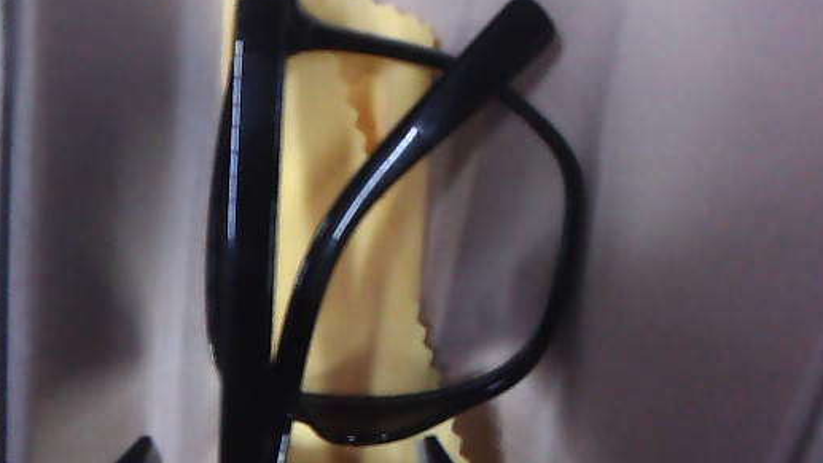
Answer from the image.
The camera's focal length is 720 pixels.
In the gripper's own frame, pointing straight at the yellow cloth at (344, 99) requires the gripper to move up.
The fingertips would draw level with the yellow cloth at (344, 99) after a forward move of 1.3 inches.
